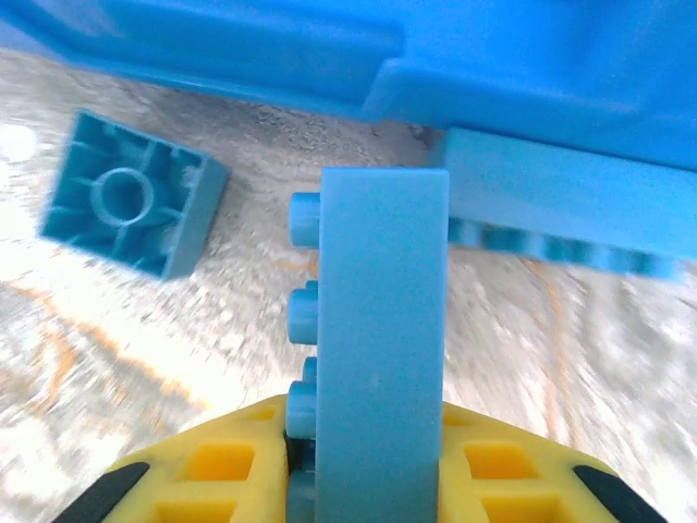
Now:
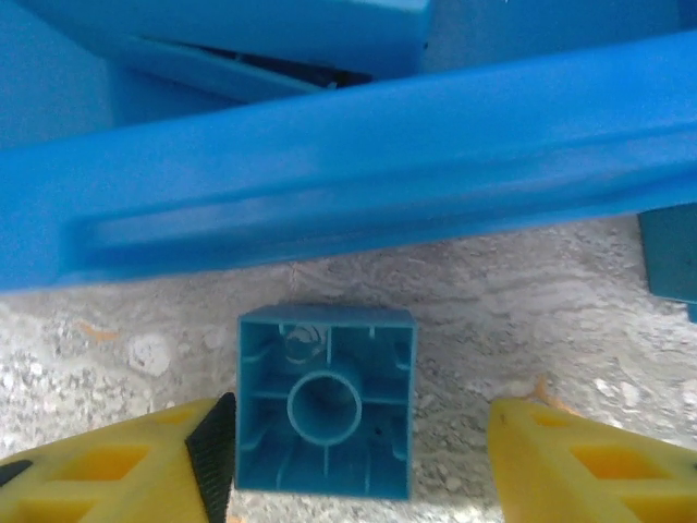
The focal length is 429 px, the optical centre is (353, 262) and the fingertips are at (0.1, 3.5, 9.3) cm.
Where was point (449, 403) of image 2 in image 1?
[242, 253]
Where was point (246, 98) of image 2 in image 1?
out of view
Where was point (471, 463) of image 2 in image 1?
[244, 304]
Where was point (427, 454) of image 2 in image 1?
[214, 287]
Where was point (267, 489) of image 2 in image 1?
[63, 241]
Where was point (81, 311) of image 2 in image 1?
out of view
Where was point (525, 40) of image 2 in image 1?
out of view
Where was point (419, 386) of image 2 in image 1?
[223, 233]
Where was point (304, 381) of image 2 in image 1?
[114, 172]
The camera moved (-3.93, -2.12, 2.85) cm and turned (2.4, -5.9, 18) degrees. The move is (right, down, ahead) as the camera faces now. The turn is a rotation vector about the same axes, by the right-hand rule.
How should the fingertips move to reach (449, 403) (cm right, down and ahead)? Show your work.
In image 1: (242, 253)
Lens distortion: small
Without the rotation = (242, 253) rotated by (-2.4, 5.9, -18) degrees = (293, 298)
Parallax in x = 293 - 449 = -156 px
Pixels from centre = 293 - 353 = -60 px
Depth = (focal length * move right - pixels from centre * move ahead) / parallax = (429 * (-3.93) - (-60) * 2.85) / (-156) = (-1685.97 - (-171)) / (-156) = -1514.97 / (-156) = 9.7 cm
Right of the camera = (x - centre x) * depth / focal length = (449 - 353) * 9.7 / 429 = 2.2 cm
Down from the camera = (y - centre y) * depth / focal length = (403 - 262) * 9.7 / 429 = 3.2 cm
From the fingertips = (right, down, depth) - fingertips = (2.2, 3.2, 9.7) - (0.1, 3.5, 9.3) = (2.1, -0.3, 0.4) cm
Between the fingers? maybe
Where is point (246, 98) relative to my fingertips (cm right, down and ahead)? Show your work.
In image 1: out of view, so can't triangulate
Depth by eye ~ 9.1 cm
Right of the camera = (x - centre x) * depth / focal length = (246 - 353) * 9.1 / 429 = -2.3 cm
Down from the camera = (y - centre y) * depth / focal length = (98 - 262) * 9.1 / 429 = -3.5 cm
From the fingertips = (right, down, depth) - fingertips = (-2.3, -3.5, 9.1) - (0.1, 3.5, 9.3) = (-2.4, -7.0, -0.2) cm
Between the fingers? no
